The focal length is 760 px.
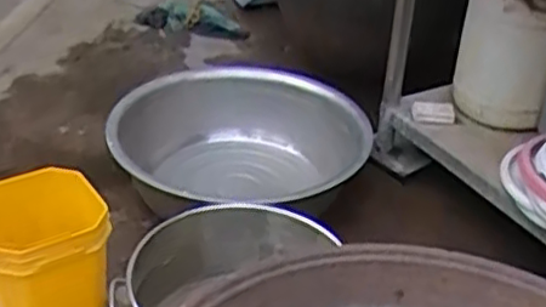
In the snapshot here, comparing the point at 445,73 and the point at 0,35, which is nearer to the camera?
the point at 445,73

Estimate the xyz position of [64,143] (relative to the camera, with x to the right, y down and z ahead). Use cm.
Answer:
(-56.7, -2.6, 205.4)

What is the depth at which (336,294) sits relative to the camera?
1.183 meters

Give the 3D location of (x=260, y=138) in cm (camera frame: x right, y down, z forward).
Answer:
(-3.4, -3.9, 202.5)

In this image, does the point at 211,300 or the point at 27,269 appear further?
the point at 27,269

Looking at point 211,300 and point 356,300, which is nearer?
point 211,300

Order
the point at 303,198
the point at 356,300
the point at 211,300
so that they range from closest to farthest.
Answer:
the point at 211,300 → the point at 356,300 → the point at 303,198

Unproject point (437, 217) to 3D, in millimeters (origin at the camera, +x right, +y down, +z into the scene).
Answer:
(445, 174, 2070)

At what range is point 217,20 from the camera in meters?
2.589

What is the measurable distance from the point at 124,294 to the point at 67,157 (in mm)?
682

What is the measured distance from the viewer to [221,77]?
2.030 metres

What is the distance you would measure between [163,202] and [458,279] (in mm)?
813

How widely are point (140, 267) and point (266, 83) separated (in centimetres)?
73.1

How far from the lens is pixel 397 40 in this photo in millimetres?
1877

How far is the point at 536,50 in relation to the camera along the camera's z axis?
1.766 meters

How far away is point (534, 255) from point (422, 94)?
0.522 metres

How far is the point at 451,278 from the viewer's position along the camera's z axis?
3.934 feet

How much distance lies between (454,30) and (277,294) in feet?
3.321

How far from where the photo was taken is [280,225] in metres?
1.466

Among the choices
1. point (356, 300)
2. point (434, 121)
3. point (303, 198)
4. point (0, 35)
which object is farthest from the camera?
point (0, 35)

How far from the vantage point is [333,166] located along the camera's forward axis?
205.3 cm

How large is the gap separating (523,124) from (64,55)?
138.9 cm

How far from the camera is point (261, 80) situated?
6.529 ft
